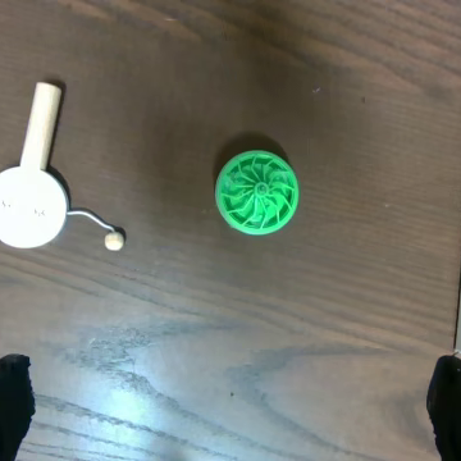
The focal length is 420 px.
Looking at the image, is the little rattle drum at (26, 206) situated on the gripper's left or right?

Left.

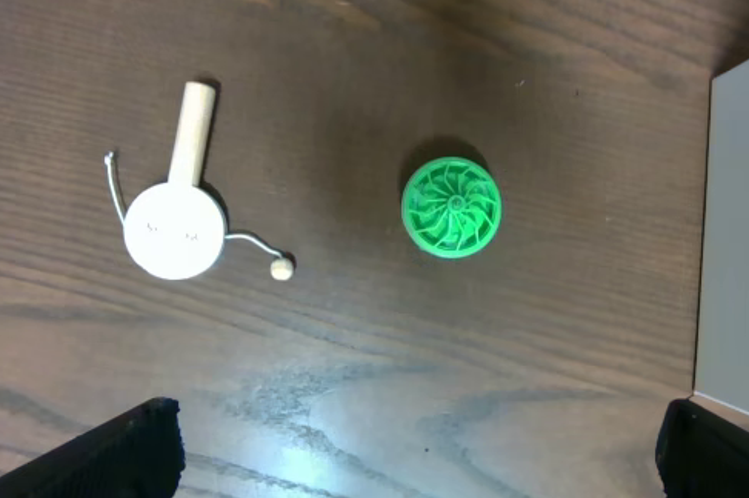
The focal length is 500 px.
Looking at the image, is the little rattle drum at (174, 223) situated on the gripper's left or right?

Left.

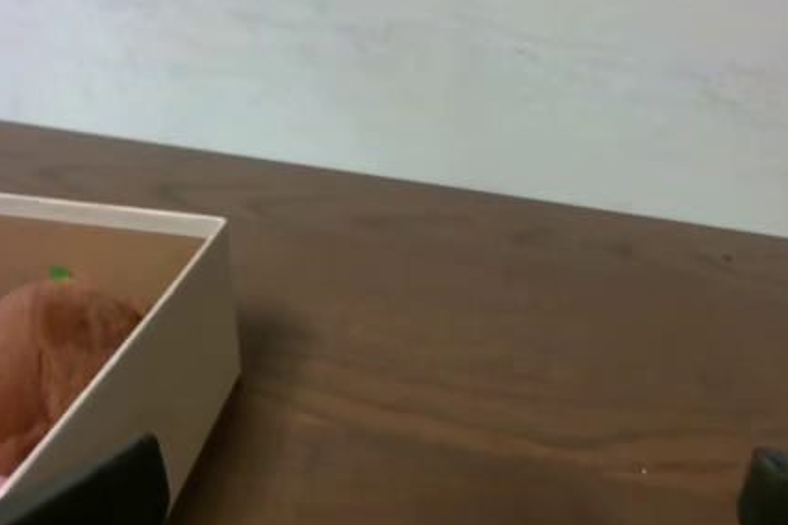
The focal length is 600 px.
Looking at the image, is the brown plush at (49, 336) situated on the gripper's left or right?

Left.

